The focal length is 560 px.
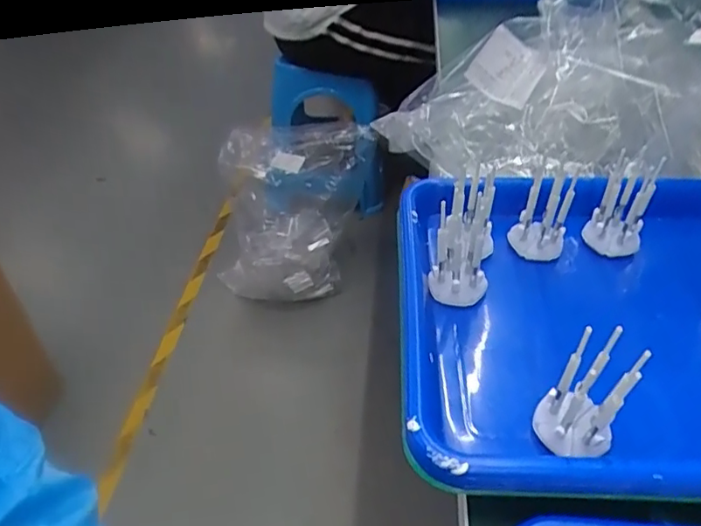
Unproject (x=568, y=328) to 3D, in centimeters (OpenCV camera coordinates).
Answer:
(15.8, 4.8, 40.7)

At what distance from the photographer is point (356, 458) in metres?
1.255

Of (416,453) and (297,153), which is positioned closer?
(416,453)

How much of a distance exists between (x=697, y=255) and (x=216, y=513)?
114.1 cm

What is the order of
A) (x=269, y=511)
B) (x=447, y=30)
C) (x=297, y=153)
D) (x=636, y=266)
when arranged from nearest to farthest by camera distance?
(x=636, y=266) < (x=447, y=30) < (x=269, y=511) < (x=297, y=153)

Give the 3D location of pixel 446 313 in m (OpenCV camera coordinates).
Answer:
(0.064, 0.034, 0.376)

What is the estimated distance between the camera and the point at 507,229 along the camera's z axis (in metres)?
0.420

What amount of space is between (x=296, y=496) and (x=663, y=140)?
1.091 meters

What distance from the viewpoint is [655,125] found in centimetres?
43.3

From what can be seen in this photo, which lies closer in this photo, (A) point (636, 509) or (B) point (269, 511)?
(A) point (636, 509)

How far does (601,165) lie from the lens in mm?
452

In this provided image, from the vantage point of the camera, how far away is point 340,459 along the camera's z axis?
1.258m

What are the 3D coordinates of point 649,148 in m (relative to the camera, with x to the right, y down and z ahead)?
(0.237, -0.090, 0.443)

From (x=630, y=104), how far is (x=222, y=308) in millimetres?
1174

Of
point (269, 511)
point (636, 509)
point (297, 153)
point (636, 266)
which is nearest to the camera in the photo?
point (636, 509)

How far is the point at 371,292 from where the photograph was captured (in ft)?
4.581

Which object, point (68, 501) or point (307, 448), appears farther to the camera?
point (307, 448)

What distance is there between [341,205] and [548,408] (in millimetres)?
1260

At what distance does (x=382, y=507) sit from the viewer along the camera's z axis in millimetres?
1272

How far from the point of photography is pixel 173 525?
4.058 ft

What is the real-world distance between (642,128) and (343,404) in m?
0.978

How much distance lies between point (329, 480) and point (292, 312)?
1.362 feet

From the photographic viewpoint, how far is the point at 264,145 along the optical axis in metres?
1.324
